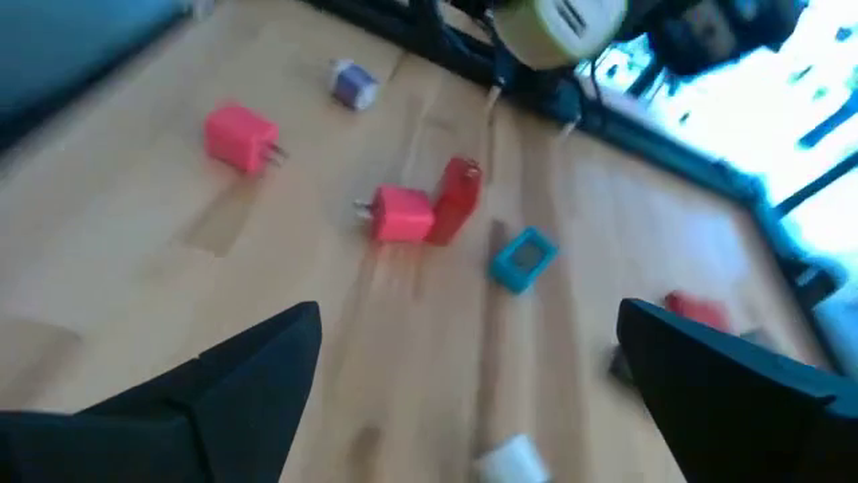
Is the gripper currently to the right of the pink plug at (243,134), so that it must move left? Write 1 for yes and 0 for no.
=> 1
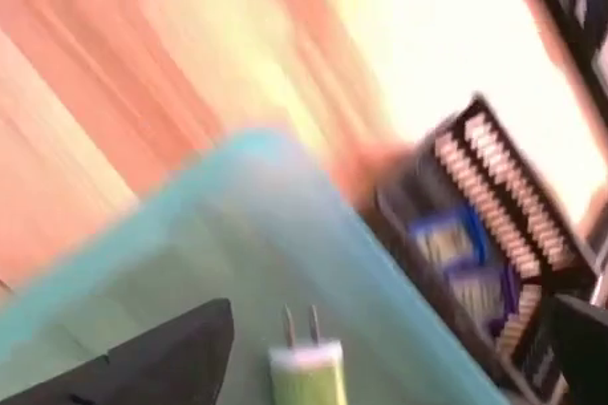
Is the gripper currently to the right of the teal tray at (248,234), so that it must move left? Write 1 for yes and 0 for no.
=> 1
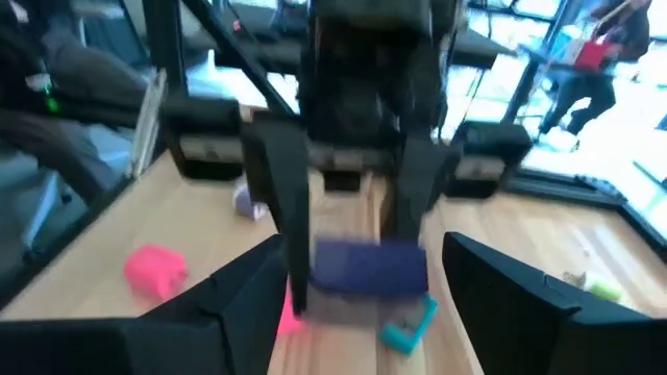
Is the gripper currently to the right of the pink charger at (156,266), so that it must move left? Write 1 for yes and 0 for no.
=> 1
